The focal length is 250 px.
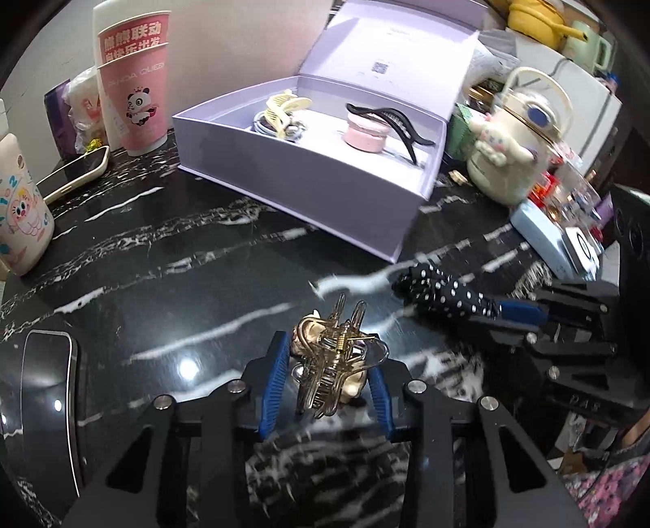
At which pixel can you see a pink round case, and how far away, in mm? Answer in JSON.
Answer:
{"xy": [366, 134], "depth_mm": 242}

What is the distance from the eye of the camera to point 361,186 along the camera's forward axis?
14.1cm

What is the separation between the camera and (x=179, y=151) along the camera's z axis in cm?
18.9

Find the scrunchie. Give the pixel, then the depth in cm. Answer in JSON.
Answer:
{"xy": [443, 297], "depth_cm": 13.6}

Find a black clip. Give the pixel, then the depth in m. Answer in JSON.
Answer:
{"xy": [390, 122], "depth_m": 0.235}

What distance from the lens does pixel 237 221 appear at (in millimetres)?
174

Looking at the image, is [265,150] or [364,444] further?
[265,150]

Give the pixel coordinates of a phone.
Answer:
[77,175]

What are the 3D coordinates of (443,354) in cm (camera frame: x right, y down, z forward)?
(7.5, 5.0, 13.9)

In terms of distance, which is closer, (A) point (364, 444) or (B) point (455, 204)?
(A) point (364, 444)

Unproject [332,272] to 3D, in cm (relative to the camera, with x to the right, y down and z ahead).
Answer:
(0.5, -0.1, 16.1)

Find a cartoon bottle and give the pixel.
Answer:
(20, 219)

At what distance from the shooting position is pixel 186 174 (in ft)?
0.659

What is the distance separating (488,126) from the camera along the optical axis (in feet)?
0.663

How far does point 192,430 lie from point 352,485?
8.5 cm

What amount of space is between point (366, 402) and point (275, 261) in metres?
0.102

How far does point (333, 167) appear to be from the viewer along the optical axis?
14.0 cm

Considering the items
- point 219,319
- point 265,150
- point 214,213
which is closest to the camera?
point 219,319

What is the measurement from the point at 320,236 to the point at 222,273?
0.241 ft

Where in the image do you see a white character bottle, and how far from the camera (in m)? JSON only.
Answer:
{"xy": [516, 150], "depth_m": 0.180}

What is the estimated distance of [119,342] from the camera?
10.9 cm

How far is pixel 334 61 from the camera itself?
0.856ft

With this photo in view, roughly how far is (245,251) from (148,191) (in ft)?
0.428
